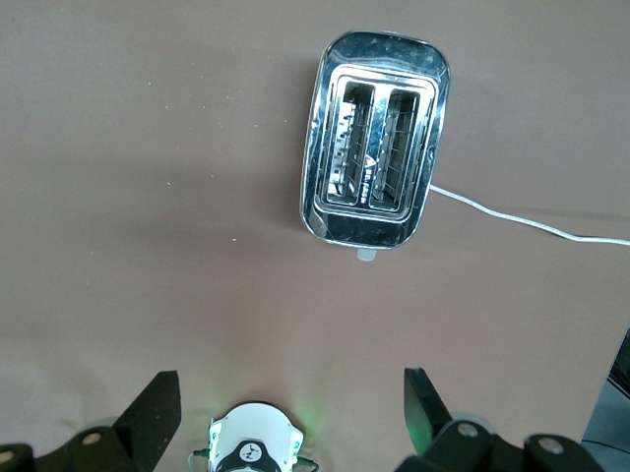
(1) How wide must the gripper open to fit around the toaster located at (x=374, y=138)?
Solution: about 154 mm
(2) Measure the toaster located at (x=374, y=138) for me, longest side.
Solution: about 241 mm
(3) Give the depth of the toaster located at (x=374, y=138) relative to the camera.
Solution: about 437 mm
